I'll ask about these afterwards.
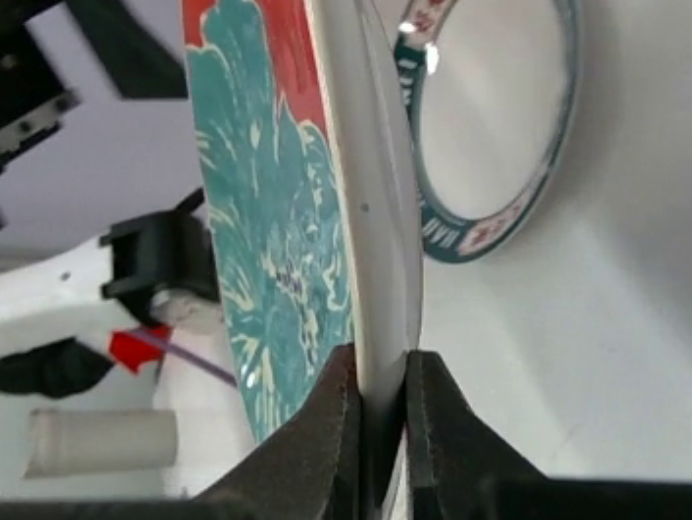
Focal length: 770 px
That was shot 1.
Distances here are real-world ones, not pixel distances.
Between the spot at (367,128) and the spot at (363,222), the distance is 0.6 in.
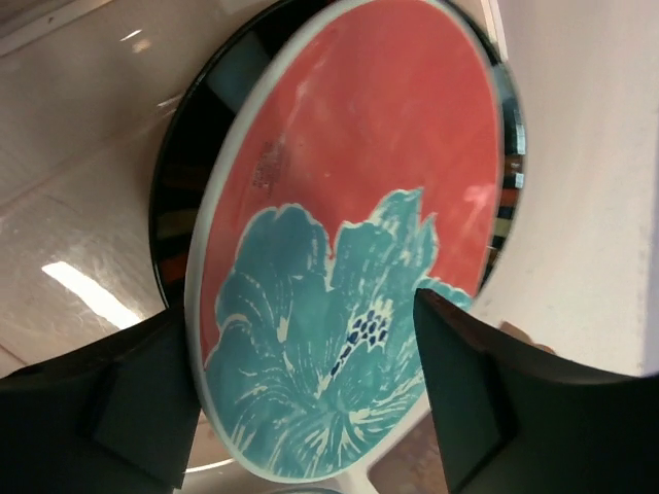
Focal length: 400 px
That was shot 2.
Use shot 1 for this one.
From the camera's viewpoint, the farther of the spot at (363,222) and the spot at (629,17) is the spot at (629,17).
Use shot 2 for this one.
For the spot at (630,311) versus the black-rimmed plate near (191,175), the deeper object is the spot at (630,311).
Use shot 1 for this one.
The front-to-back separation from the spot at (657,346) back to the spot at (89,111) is 20.0 in.
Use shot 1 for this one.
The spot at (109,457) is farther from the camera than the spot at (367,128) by 35.6 in.
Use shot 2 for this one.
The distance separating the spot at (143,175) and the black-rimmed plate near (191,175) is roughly 1.2 in.
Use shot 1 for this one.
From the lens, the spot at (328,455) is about 3.6 in away.
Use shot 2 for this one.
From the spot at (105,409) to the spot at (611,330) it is 21.8 in.
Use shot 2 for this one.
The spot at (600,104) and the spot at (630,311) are 11.7 in apart.
